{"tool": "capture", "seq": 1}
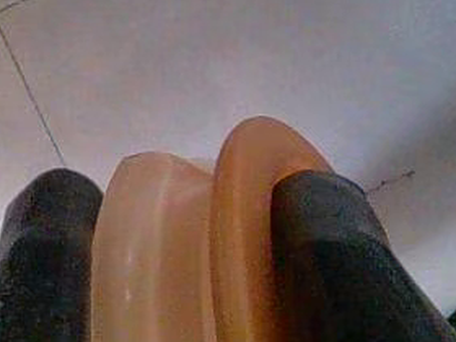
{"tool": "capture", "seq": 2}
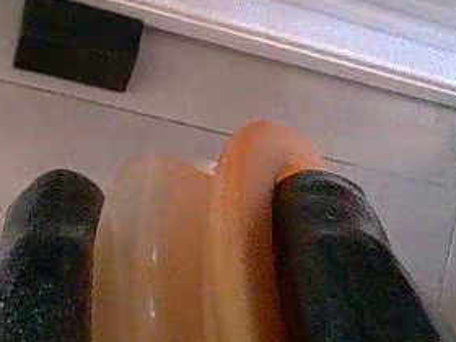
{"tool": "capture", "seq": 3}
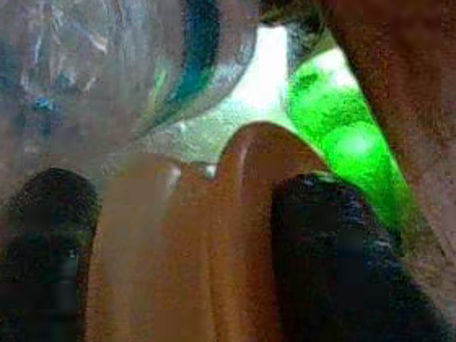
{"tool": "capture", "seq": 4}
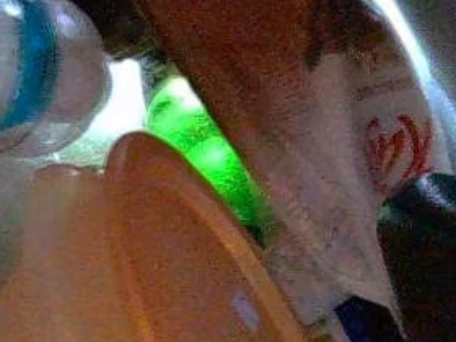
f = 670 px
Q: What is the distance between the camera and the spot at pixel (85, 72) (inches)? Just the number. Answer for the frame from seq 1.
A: 23.8
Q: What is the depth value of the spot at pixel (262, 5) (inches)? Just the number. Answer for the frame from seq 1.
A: 24.8
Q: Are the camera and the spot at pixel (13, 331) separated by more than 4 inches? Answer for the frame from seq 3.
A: no
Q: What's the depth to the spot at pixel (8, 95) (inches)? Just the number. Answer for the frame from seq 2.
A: 23.2
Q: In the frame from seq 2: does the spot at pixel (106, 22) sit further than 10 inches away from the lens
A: yes
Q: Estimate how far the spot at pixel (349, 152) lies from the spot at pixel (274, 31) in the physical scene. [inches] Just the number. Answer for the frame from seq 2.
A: 7.1
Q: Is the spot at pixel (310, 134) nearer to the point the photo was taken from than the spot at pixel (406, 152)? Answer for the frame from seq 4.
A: yes
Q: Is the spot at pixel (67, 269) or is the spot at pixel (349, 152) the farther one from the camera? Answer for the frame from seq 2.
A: spot at pixel (349, 152)
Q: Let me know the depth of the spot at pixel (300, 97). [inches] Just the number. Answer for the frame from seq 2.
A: 26.9
